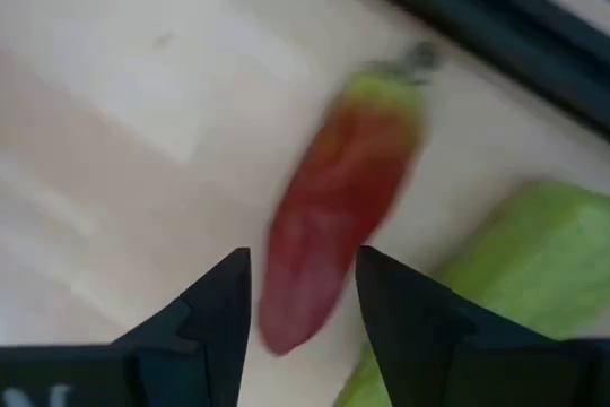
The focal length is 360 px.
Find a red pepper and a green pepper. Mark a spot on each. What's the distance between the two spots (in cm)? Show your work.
Red pepper: pixel (332, 209), depth: about 13.7 cm
Green pepper: pixel (524, 266), depth: about 11.9 cm
Gap in the image plane: about 6.4 cm
Depth gap = 13.7 - 11.9 = 1.8 cm
Distance = sqrt(gap in the image plane^2 + depth gap^2) = sqrt(6.4^2 + 1.8^2) = 6.6 cm
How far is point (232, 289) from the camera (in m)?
0.077
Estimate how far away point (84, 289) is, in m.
0.185
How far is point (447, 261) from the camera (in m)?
0.149
